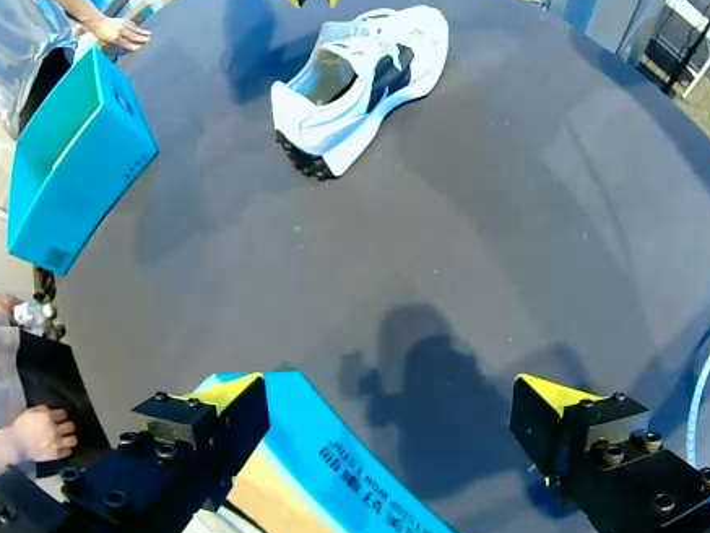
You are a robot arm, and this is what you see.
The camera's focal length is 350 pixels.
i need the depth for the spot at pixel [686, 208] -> 11 inches.
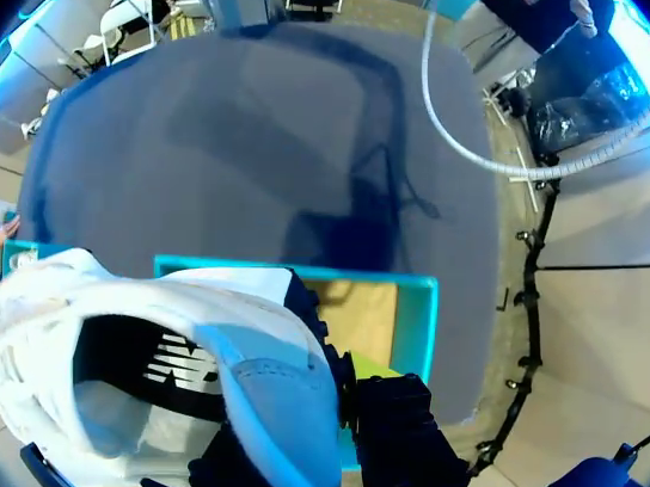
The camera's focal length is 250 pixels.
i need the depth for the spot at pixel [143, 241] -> 17 inches.
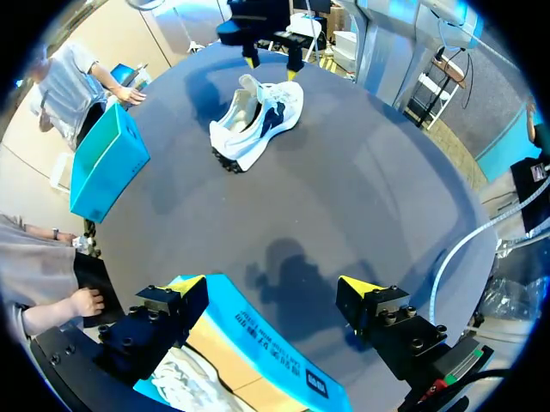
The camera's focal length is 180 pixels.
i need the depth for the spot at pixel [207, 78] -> 21 inches.
